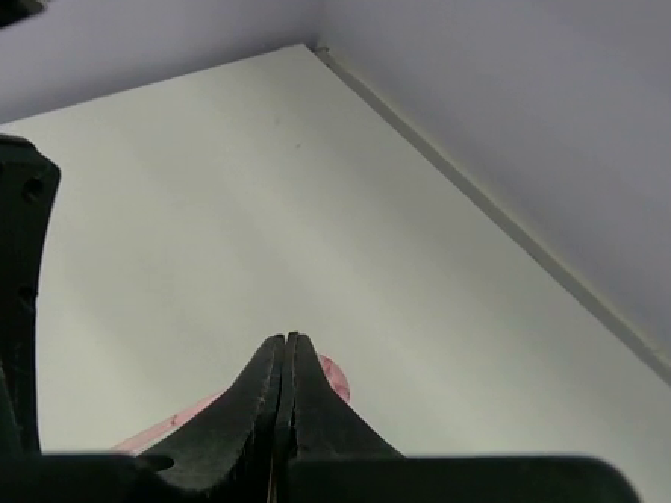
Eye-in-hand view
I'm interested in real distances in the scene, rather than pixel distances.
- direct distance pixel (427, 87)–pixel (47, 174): 0.683 m.
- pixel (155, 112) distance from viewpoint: 0.718 m.
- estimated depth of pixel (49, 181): 0.171 m.
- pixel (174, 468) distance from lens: 0.070 m.
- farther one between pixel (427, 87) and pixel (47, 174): Pixel (427, 87).
